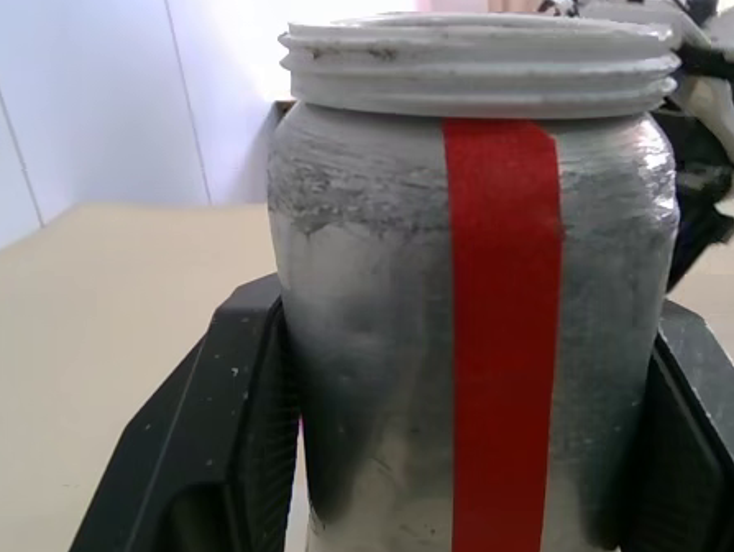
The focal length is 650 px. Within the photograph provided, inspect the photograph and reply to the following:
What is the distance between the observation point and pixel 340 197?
6.2 cm

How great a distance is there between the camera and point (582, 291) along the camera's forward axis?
6.0 centimetres

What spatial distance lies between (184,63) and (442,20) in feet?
2.934

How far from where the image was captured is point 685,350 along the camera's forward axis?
0.229 feet

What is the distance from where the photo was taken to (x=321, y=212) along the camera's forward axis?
63 mm

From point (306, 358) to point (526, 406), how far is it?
25 millimetres

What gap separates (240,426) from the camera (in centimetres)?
6.3

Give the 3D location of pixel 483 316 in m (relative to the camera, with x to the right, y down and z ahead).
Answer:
(0.011, 0.004, 0.060)

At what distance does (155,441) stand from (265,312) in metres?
0.020

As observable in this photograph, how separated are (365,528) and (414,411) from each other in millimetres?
19

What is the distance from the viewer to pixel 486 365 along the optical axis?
62 millimetres

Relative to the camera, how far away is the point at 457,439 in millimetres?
66

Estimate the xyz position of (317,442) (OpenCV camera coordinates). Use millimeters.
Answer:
(-6, 20, 78)

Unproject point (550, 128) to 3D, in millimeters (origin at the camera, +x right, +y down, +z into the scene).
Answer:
(18, -14, 61)

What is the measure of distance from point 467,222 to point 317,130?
0.061 ft

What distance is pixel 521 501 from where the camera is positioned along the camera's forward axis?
0.225ft

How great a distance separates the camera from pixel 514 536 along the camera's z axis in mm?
71

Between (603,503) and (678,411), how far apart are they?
0.015m
